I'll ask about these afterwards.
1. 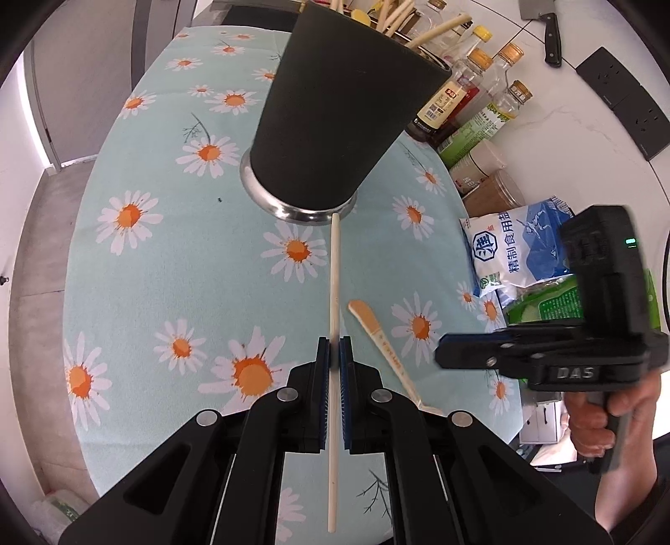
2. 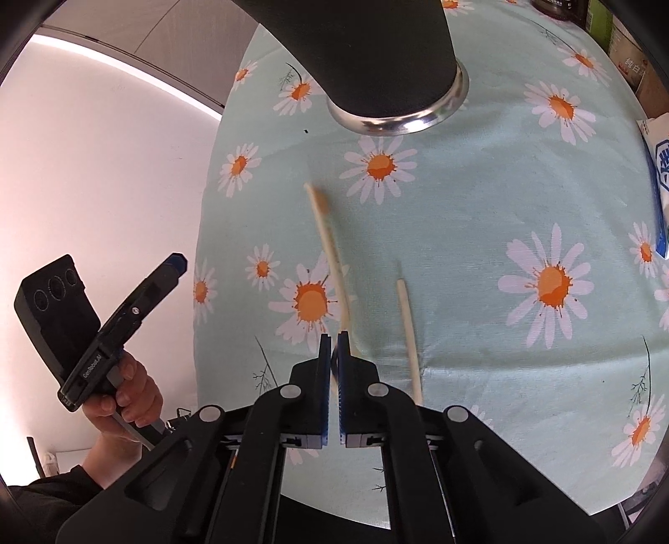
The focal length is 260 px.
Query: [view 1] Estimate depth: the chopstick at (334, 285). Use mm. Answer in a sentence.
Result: The camera is separated from the chopstick at (334, 285) by 136 mm.
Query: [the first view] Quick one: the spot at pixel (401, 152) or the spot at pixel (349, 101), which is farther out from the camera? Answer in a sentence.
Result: Checking the spot at pixel (349, 101) against the spot at pixel (401, 152), the farther from the camera turns out to be the spot at pixel (401, 152).
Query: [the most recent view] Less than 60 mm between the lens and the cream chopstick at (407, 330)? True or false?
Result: false
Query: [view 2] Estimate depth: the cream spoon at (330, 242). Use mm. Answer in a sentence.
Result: Relative to the camera, the cream spoon at (330, 242) sits at a depth of 172 mm.
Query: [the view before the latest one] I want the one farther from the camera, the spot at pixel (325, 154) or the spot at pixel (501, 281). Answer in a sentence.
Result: Between the spot at pixel (325, 154) and the spot at pixel (501, 281), the more distant from the lens is the spot at pixel (501, 281).
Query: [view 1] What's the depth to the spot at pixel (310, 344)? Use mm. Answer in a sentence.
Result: Judging by eye, the spot at pixel (310, 344) is 186 mm from the camera.
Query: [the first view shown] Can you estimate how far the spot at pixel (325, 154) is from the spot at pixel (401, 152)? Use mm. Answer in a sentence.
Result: The real-world distance between the spot at pixel (401, 152) and the spot at pixel (325, 154) is approximately 225 mm.
